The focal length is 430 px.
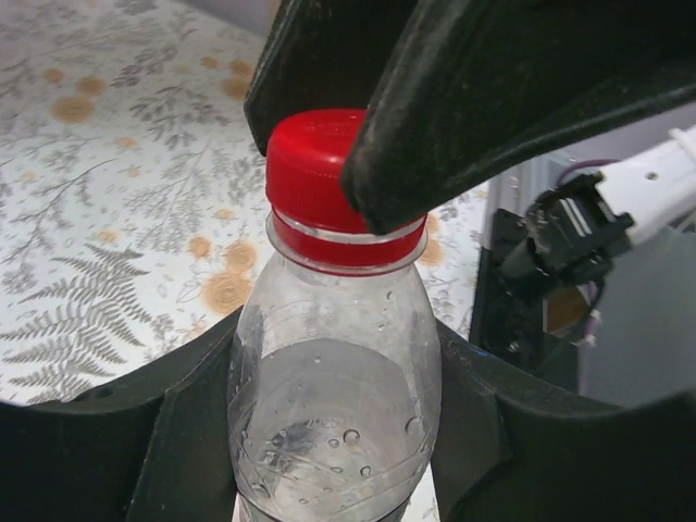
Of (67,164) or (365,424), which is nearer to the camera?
(365,424)

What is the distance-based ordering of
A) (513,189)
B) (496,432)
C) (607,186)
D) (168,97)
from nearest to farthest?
1. (496,432)
2. (607,186)
3. (168,97)
4. (513,189)

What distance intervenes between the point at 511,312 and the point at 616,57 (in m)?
0.424

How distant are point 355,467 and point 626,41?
0.315 ft

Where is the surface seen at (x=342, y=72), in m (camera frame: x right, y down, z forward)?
(0.001, -0.039, 0.087)

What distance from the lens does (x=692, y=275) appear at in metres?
0.591

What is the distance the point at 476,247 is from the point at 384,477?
1.436 ft

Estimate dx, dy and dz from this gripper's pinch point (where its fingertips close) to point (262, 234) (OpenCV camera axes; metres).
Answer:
(-0.076, -0.049, 0.280)

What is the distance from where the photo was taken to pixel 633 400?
0.456 meters

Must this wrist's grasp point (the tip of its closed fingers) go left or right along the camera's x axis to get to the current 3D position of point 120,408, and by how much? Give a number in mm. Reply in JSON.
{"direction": "left", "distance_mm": 31}

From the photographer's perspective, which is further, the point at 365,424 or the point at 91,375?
the point at 91,375

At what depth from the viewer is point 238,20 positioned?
595 mm

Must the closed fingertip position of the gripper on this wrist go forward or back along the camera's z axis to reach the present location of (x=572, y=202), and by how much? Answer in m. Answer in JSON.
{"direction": "forward", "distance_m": 0.223}

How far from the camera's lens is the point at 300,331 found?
0.089 metres

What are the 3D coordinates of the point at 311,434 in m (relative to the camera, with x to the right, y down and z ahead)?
(-0.006, 0.037, 0.092)

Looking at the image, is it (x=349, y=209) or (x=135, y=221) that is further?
(x=135, y=221)

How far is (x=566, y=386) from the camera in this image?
1.431 feet

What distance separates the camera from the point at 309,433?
0.092 metres

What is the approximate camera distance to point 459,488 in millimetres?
88

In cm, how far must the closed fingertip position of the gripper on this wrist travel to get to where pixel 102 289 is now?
28.8

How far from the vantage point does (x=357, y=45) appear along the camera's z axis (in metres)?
0.086

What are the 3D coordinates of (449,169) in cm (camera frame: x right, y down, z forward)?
(1.6, -1.4, 6.1)

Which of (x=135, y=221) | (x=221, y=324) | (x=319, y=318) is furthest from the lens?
(x=135, y=221)

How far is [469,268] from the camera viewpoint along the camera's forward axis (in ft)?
1.585

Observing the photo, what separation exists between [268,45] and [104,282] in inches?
13.43

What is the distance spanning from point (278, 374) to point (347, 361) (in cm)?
1.5
